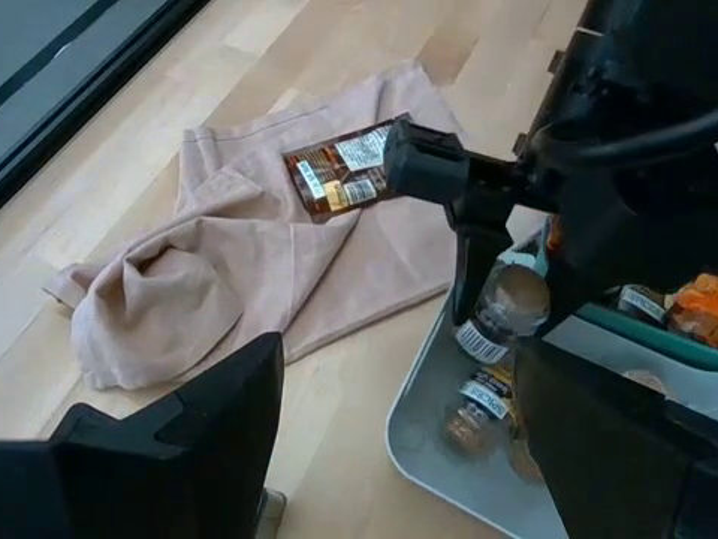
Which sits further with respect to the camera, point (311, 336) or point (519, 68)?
point (519, 68)

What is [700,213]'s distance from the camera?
6.78 inches

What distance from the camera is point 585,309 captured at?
291 mm

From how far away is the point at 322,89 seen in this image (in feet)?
1.561

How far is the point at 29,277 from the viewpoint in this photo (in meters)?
0.374

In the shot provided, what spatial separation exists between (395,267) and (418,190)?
168mm

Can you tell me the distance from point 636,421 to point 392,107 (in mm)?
429

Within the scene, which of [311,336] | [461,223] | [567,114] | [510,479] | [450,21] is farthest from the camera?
[450,21]

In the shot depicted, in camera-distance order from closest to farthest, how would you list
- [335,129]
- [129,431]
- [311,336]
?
[129,431]
[311,336]
[335,129]

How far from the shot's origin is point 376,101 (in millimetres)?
458

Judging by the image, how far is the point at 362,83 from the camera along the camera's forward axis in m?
0.474

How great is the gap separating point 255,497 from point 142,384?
0.886ft

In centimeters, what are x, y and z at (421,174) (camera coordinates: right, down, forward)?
(2.7, -4.1, 21.1)

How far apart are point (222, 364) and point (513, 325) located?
205 mm

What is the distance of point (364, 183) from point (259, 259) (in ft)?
0.357

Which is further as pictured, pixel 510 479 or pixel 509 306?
pixel 510 479

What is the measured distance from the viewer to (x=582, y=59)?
0.202m

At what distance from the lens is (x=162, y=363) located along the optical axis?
327 mm

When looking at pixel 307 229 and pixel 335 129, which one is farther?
pixel 335 129

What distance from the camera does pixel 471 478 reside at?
0.310 metres

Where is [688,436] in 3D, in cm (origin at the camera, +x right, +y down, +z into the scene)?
(4.2, 2.1, 6.3)

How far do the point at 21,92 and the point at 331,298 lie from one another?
5.665 feet

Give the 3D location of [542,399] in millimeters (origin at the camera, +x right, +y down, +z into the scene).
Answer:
(34, 24, 91)
